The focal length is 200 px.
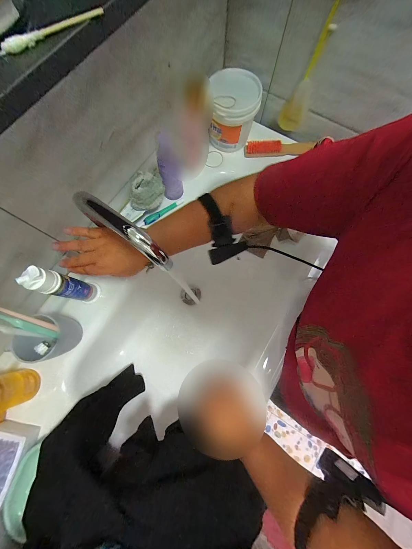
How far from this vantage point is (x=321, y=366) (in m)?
0.25

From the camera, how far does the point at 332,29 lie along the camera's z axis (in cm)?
33.8

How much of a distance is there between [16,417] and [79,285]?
287 mm

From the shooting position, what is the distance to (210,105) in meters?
0.42

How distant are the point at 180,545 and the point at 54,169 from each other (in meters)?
0.55

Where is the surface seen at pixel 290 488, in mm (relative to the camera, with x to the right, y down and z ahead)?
(111, 279, 262)

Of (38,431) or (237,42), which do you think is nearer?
(38,431)

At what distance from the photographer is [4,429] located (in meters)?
0.37

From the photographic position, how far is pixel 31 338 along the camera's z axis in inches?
14.34

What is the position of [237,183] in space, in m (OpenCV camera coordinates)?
(0.050, -0.143, 0.315)

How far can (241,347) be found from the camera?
1.854 ft

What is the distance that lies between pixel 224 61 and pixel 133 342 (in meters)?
0.82

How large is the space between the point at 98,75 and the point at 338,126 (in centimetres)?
49.5

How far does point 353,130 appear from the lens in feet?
1.48

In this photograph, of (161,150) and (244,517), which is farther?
(161,150)

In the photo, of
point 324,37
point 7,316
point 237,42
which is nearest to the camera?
point 7,316

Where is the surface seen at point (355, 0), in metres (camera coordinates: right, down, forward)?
(0.216, -0.396, 0.289)

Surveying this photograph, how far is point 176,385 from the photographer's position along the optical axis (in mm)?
513

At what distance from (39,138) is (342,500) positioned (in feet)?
1.99

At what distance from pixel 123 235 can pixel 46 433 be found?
430mm

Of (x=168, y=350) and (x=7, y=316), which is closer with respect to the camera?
(x=7, y=316)

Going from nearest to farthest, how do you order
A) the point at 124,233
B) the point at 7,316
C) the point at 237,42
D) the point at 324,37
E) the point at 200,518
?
the point at 124,233
the point at 200,518
the point at 7,316
the point at 324,37
the point at 237,42

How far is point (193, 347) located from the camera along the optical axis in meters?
0.56
